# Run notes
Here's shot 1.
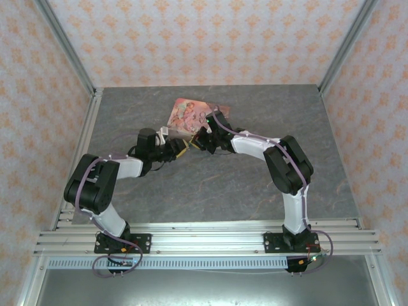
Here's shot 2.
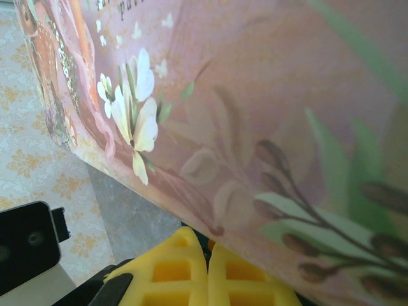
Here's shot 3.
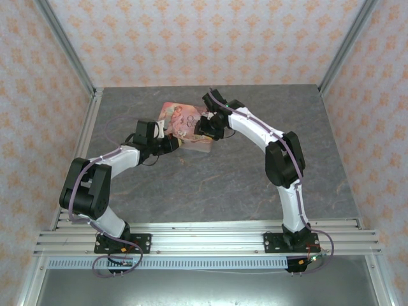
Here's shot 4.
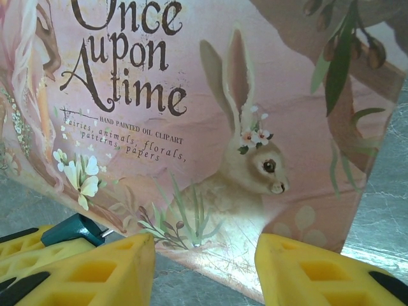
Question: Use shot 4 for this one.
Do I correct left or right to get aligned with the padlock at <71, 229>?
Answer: left

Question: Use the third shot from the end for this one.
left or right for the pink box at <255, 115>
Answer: right

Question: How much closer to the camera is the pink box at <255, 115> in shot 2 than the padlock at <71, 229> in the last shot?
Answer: 89 millimeters

